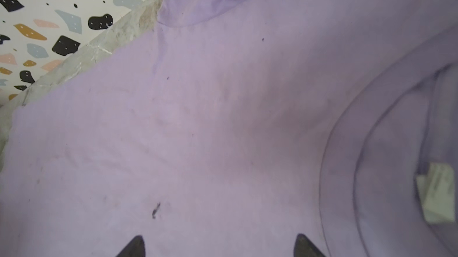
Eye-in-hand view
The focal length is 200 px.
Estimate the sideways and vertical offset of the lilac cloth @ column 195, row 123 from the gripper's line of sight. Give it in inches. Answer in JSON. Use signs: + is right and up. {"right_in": -0.9, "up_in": 0.2}
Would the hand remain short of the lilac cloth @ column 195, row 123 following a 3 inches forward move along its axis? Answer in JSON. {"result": true}
